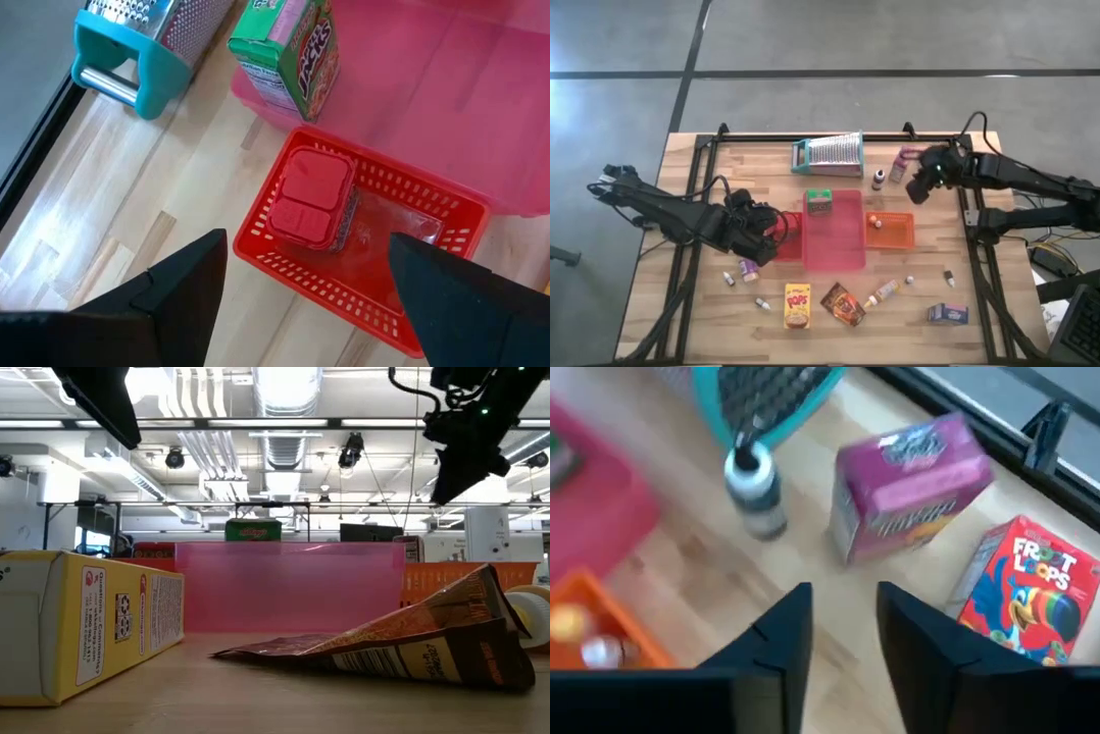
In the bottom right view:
Tell me the gap between the fingertips and the small bottle at 755,491. 11.7 cm
Which direction and how far sideways to align the fingertips with the pink box at 911,479? right: 3.5 cm
Up or down from the gripper's aim in the wrist cam: how far to the pink box at 911,479? up: 2.5 cm
What is the forward (approach-axis) distance from the jaw tips to the red cereal box at 1027,582? 11.8 cm
In the approach direction, what's the distance between the fingertips and the pink box at 911,479? 7.1 cm
Sideways, where's the red cereal box at 1027,582 compared to the fingertips? right: 13.5 cm
